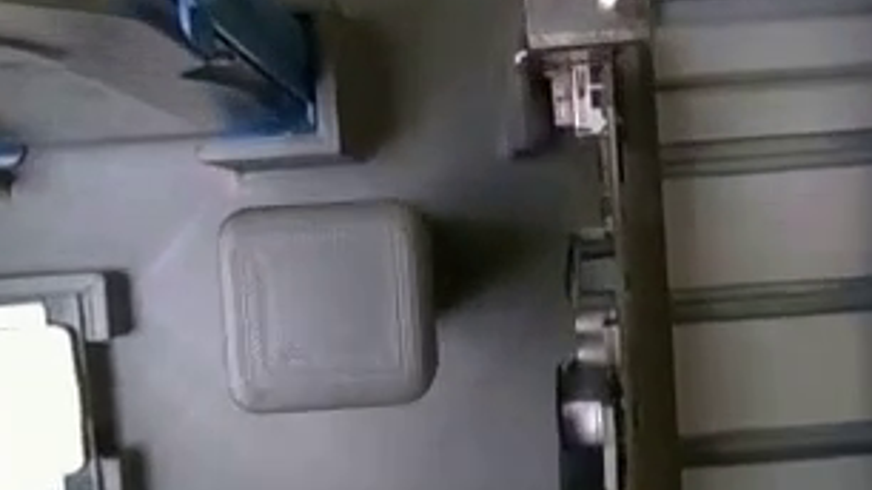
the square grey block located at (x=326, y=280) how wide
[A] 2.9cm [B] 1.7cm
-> [A]
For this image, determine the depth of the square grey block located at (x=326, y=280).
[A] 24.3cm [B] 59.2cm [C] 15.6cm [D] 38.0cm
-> [C]
